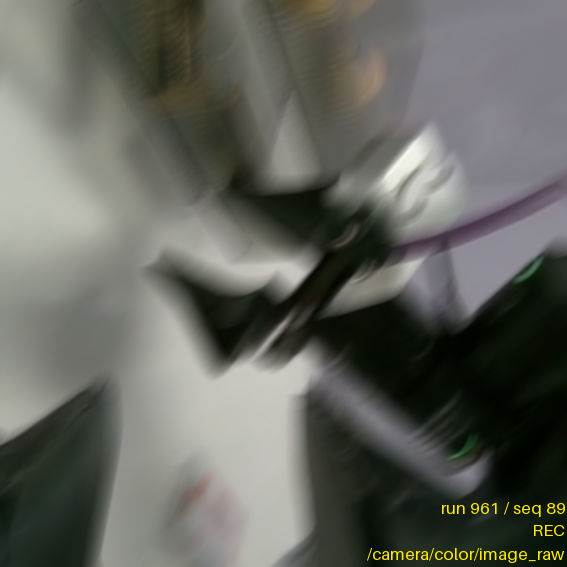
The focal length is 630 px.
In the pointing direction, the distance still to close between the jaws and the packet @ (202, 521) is 13.0 cm.
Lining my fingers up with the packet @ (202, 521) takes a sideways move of 1.6 cm to the left.
